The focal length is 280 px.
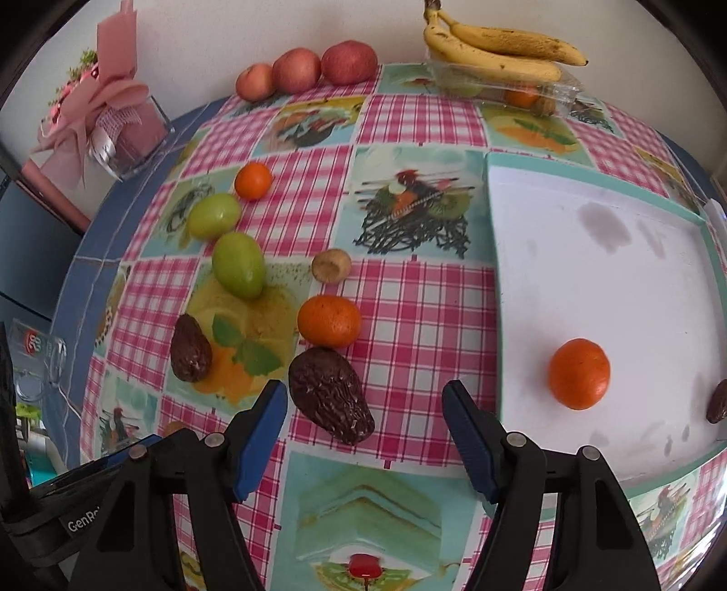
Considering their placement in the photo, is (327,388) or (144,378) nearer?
(327,388)

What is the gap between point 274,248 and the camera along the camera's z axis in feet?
0.668

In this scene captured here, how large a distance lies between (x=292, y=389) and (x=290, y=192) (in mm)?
170

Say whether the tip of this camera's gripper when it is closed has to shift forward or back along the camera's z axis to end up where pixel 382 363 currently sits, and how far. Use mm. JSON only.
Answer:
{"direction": "forward", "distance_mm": 30}

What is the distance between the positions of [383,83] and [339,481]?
428 millimetres

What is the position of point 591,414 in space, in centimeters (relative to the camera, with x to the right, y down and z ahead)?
(14.0, 6.2, 11.8)

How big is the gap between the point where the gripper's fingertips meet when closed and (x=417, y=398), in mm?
37

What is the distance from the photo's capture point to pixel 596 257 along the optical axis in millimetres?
148

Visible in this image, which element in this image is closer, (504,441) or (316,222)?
(504,441)

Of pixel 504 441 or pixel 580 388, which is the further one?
pixel 580 388

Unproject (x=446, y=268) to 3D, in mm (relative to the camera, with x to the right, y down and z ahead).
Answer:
(54, -28, 171)

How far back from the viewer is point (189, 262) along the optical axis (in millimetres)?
218

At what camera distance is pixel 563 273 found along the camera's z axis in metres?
0.150

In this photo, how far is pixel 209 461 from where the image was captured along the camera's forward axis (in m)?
0.061

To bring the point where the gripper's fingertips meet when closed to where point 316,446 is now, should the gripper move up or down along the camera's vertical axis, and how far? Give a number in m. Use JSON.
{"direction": "down", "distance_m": 0.041}

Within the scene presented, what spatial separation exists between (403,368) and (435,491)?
74 mm

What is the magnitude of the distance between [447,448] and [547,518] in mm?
83

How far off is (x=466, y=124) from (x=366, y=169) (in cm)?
11.5

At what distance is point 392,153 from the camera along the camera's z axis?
213 millimetres

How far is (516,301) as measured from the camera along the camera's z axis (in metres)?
0.152

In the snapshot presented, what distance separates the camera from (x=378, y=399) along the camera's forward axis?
0.152 metres

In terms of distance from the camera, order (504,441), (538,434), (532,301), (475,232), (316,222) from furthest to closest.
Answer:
1. (316,222)
2. (475,232)
3. (532,301)
4. (538,434)
5. (504,441)

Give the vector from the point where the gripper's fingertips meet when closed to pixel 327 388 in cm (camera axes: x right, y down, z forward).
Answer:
(-1.8, 0.0, 0.1)

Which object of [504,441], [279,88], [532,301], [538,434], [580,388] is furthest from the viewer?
[279,88]

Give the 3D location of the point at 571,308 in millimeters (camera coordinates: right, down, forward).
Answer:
(134, -2, 142)

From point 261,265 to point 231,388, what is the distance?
8.6cm

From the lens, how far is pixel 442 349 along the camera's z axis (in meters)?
0.155
